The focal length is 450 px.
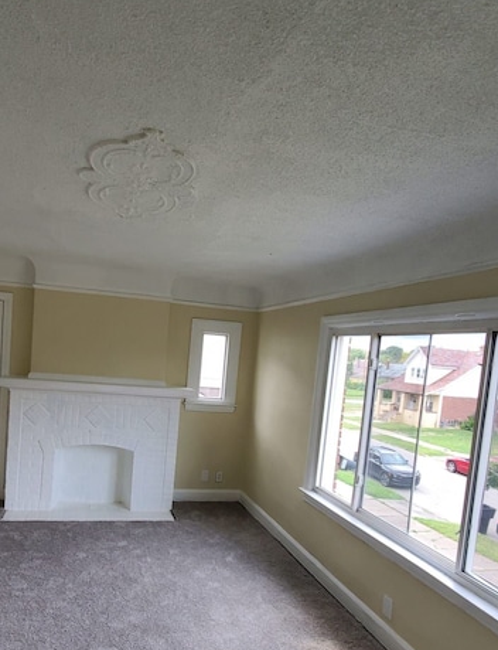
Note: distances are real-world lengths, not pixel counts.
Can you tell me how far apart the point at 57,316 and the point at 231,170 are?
9.76 feet

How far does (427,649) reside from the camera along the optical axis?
91.5 inches

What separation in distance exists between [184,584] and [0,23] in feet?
10.5

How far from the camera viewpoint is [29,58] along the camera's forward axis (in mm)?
1277

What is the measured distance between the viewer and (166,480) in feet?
14.2

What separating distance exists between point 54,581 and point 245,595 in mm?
1332

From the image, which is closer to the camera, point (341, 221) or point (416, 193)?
point (416, 193)

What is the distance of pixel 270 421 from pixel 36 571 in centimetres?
253

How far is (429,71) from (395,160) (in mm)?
541

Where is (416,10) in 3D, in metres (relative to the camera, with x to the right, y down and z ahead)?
(0.35, -0.67, 1.12)

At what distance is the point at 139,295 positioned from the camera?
4560mm

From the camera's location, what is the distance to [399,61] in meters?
1.29

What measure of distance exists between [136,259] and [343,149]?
2.62m

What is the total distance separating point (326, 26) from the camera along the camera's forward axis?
1174 millimetres

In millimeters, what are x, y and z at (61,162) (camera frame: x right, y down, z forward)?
(-834, -694, 1953)

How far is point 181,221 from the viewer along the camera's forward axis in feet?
9.03

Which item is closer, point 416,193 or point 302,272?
point 416,193

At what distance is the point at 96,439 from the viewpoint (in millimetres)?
4118

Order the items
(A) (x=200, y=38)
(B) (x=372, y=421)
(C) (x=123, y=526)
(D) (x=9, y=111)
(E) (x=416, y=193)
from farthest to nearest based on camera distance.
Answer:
1. (C) (x=123, y=526)
2. (B) (x=372, y=421)
3. (E) (x=416, y=193)
4. (D) (x=9, y=111)
5. (A) (x=200, y=38)

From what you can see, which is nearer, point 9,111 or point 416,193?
point 9,111

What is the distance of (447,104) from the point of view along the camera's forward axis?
1.48 metres

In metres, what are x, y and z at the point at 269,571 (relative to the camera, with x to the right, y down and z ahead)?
(0.14, 1.95, 3.36)

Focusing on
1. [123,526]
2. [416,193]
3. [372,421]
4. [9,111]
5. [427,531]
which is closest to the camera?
[9,111]
